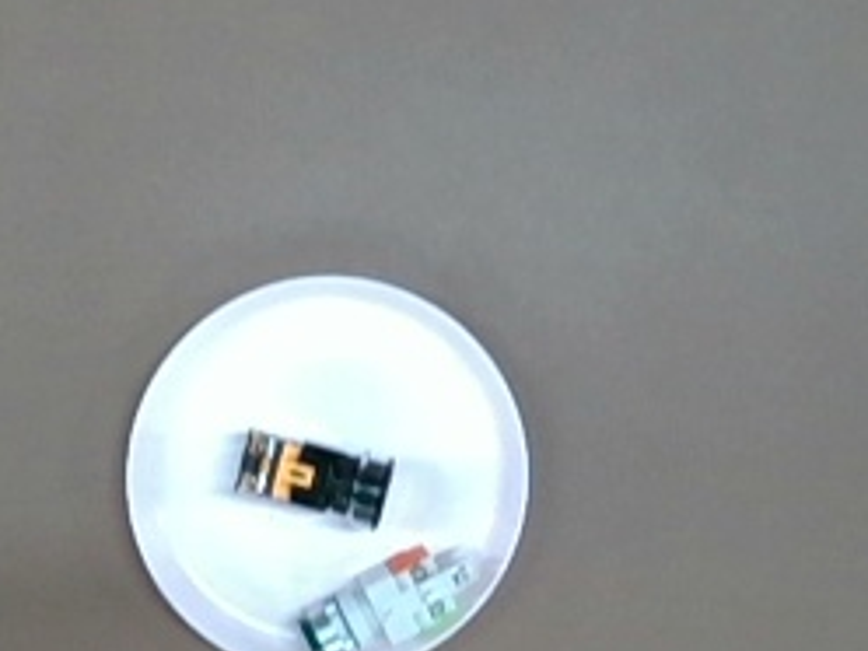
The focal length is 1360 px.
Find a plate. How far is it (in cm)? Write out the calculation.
Location: (327, 358)
Edge pixels: (127, 477), (526, 477)
Apparent span = 526 − 127 = 399 px
Real span ≈ 18.5 cm
Depth = focal length × real span ÷ apparent span = 1360 × 18.5 ÷ 399 = 63.1 cm
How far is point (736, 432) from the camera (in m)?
0.641
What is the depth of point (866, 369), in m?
0.640
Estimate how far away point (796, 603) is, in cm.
64.9
